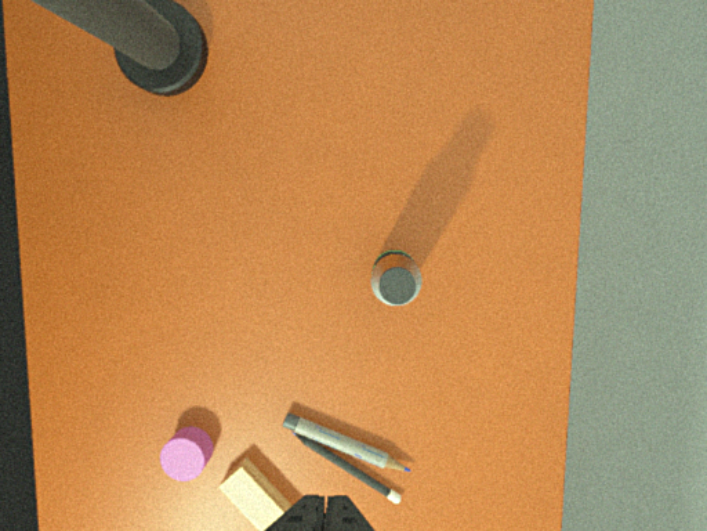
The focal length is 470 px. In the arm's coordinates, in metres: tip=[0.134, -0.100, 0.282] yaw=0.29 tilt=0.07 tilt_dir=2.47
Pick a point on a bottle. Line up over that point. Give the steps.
Bottle: pixel (395, 278)
Going straight down, the gripper lands at: (365, 306)
Gap right in the image ≈ 0.028 m
Gap up in the image ≈ 0.046 m
Image right, in the arm's axes = (cos(yaw), sin(yaw)) = (cos(0.29), sin(0.29)) = (0.958, 0.286)
Image up, in the arm's axes = (-sin(yaw), cos(yaw)) = (-0.286, 0.958)
Move = gap right × image right + gap up × image up = 0.028 × (0.958, 0.286) + 0.046 × (-0.286, 0.958) = (0.014, 0.052) m
Target = tip + move = (0.134, -0.100) + (0.014, 0.052) = (0.148, -0.048) m
Distance to move = √(0.014² + 0.052²) = 0.054 m
Already lined up (within 0.02 m)? 0.054 ≥ 0.02, so no
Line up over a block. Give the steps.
Block: pixel (254, 494)
Going straight down, the gripper lands at: (365, 306)
Gap right in the image ≈ -0.114 m
Gap up in the image ≈ -0.203 m
Image right, in the arm's axes = (cos(yaw), sin(yaw)) = (cos(0.29), sin(0.29)) = (0.958, 0.286)
Image up, in the arm's axes = (-sin(yaw), cos(yaw)) = (-0.286, 0.958)
Move = gap right × image right + gap up × image up = -0.114 × (0.958, 0.286) + (-0.203) × (-0.286, 0.958) = (-0.051, -0.227) m
Target = tip + move = (0.134, -0.100) + (-0.051, -0.227) = (0.083, -0.327) m
Distance to move = √((-0.051)² + (-0.227)²) = 0.233 m
Already lined up (within 0.02 m)? 0.233 ≥ 0.02, so no
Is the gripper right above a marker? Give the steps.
Marker: pixel (341, 443)
Going straight down, the gripper lands at: (365, 306)
Gap right in the image ≈ -0.021 m
Gap up in the image ≈ -0.144 m
Image right, in the arm's axes = (cos(yaw), sin(yaw)) = (cos(0.29), sin(0.29)) = (0.958, 0.286)
Image up, in the arm's axes = (-sin(yaw), cos(yaw)) = (-0.286, 0.958)
Move = gap right × image right + gap up × image up = -0.021 × (0.958, 0.286) + (-0.144) × (-0.286, 0.958) = (0.021, -0.144) m
Target = tip + move = (0.134, -0.100) + (0.021, -0.144) = (0.155, -0.244) m
Distance to move = √(0.021² + (-0.144)²) = 0.146 m
Lined up (within 0.02 m)? 0.146 ≥ 0.02, so no
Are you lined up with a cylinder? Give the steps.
Cylinder: pixel (187, 454)
Going straight down, the gripper lands at: (365, 306)
Gap right in the image ≈ -0.184 m
Gap up in the image ≈ -0.158 m
Image right, in the arm's axes = (cos(yaw), sin(yaw)) = (cos(0.29), sin(0.29)) = (0.958, 0.286)
Image up, in the arm's axes = (-sin(yaw), cos(yaw)) = (-0.286, 0.958)
Move = gap right × image right + gap up × image up = -0.184 × (0.958, 0.286) + (-0.158) × (-0.286, 0.958) = (-0.131, -0.204) m
Target = tip + move = (0.134, -0.100) + (-0.131, -0.204) = (0.003, -0.304) m
Distance to move = √((-0.131)² + (-0.204)²) = 0.242 m
Lined up (within 0.02 m)? 0.242 ≥ 0.02, so no
